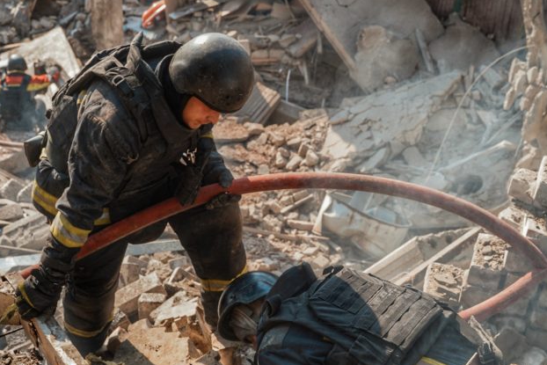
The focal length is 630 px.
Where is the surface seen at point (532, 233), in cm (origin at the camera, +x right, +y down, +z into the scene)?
(149, 29, 352)

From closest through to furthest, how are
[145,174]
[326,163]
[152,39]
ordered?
[145,174]
[326,163]
[152,39]

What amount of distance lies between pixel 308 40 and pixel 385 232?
4.44m

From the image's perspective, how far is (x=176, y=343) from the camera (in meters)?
4.04

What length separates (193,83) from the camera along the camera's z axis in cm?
316

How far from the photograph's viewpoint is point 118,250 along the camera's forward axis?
12.4ft

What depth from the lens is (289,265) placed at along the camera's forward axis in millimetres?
5702

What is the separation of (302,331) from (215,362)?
1251 millimetres

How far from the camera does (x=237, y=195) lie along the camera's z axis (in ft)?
12.6

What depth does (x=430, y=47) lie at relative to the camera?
8.58 metres

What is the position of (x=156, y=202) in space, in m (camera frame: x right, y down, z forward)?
(-0.70, 0.12, 3.77)

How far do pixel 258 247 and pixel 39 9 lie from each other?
28.3 ft

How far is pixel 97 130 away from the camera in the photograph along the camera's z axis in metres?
3.16

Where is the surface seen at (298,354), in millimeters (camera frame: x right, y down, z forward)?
(111, 762, 2722)

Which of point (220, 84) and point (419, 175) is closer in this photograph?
point (220, 84)

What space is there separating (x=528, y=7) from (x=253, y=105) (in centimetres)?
441

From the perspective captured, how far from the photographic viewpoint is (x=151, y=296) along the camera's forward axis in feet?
15.5

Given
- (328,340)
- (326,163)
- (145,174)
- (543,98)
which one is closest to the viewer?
(328,340)

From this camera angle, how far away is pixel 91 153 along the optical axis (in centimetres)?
315

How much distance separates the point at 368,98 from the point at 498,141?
6.55 feet

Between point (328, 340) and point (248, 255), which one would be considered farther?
point (248, 255)

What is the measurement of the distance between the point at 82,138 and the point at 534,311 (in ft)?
9.10

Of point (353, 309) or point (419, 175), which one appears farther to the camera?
point (419, 175)
